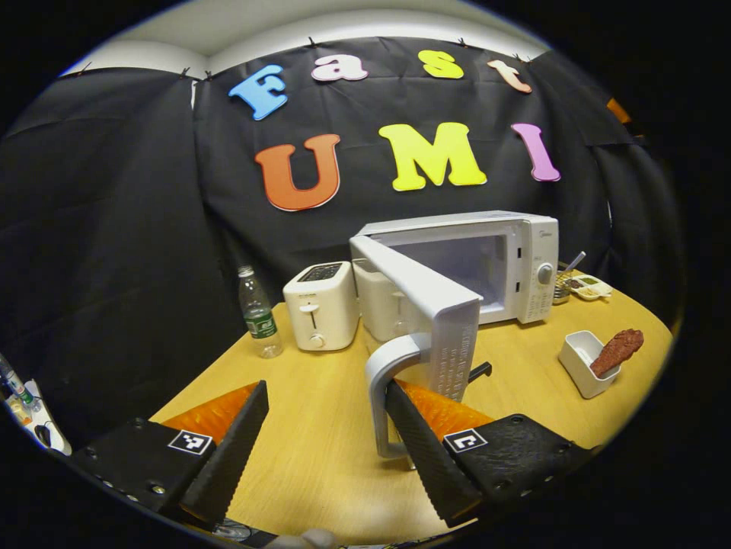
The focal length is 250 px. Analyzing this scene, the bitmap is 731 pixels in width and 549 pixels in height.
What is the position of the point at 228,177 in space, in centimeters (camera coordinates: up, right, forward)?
(40.0, -47.3, 70.3)

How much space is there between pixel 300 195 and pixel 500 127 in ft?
2.77

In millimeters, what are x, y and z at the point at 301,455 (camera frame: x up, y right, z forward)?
(-264, -71, 221)

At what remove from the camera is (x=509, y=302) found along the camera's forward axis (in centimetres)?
45.0

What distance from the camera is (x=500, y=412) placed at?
249 millimetres

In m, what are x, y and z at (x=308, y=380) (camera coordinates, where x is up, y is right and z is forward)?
(-0.214, -0.097, 0.387)

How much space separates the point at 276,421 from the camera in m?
0.28

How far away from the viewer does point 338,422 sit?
0.28 metres

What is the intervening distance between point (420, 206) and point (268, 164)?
549 mm

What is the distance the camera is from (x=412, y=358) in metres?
0.13

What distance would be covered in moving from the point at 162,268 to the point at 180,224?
184 mm

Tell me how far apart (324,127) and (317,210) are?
35.3cm

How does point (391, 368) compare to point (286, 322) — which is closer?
point (391, 368)

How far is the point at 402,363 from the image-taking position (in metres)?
0.13

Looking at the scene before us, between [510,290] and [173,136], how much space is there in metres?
1.17

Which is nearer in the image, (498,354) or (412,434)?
(412,434)

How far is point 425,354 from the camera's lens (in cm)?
12.7

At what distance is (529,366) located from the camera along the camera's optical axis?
0.32 metres

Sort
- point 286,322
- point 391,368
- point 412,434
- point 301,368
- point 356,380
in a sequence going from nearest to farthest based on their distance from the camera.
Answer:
point 412,434 → point 391,368 → point 356,380 → point 301,368 → point 286,322

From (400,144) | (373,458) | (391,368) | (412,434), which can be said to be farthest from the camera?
(400,144)

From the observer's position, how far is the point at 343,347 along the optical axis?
1.574 feet

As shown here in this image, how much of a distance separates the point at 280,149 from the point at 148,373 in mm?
1003

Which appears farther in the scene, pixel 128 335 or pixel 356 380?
pixel 128 335
